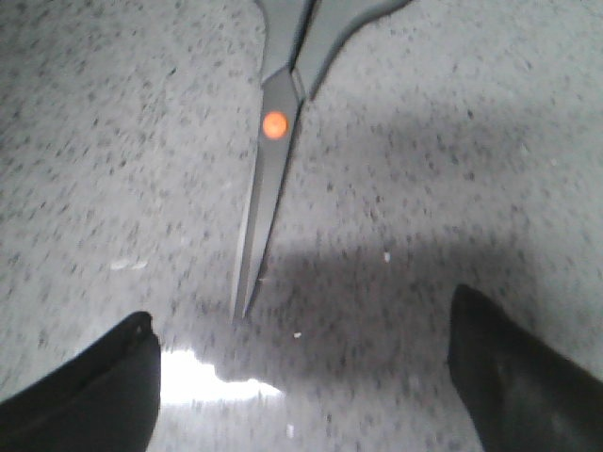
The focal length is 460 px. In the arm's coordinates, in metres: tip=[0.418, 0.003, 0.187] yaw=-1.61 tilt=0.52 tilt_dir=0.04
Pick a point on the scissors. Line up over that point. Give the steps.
Scissors: at (306, 30)
Going straight down, the gripper lands at: (317, 321)
Offset right in the image ~ -0.002 m
Offset up in the image ~ 0.125 m
Image right, in the arm's axes = (cos(yaw), sin(yaw)) = (cos(-1.61), sin(-1.61)) = (-0.039, -0.999)
Image up, in the arm's axes = (-sin(yaw), cos(yaw)) = (0.999, -0.039)
Move = offset right * image right + offset up * image up = -0.002 * (-0.039, -0.999) + 0.125 * (0.999, -0.039) = (0.125, -0.003) m
New position = tip + move = (0.418, 0.003) + (0.125, -0.003) = (0.543, 0.000) m
Length of the move = sqrt(0.125**2 + (-0.003)**2) = 0.125 m
Lined up to begin with (within 0.02 m)? 0.125 >= 0.02, so no
